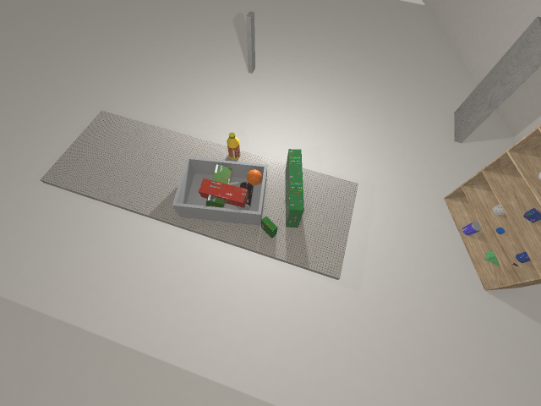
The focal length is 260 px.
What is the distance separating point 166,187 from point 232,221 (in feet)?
1.276

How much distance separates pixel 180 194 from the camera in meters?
1.147

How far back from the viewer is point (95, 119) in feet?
4.795

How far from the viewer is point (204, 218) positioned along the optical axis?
3.915 ft

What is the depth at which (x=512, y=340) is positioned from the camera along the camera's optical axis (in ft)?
5.995

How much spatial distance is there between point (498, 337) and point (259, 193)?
202.6 cm

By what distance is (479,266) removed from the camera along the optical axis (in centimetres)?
205.5

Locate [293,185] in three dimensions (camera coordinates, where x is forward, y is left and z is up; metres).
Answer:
(1.088, -0.098, 0.073)

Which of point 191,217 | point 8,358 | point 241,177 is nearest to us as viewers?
point 191,217

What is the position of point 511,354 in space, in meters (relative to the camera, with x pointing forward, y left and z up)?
(1.785, -1.667, -1.048)

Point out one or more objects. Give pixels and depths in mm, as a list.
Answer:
- box [224,192]: 1120 mm
- bottle [233,146]: 1276 mm

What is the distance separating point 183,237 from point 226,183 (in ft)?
3.753

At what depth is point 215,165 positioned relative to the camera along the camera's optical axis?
123.8 centimetres

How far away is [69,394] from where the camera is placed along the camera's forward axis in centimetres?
159.8

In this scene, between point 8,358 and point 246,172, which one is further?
point 8,358

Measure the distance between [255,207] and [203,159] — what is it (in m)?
0.335

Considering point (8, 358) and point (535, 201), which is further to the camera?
point (535, 201)

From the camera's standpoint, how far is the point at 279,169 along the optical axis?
4.427 feet
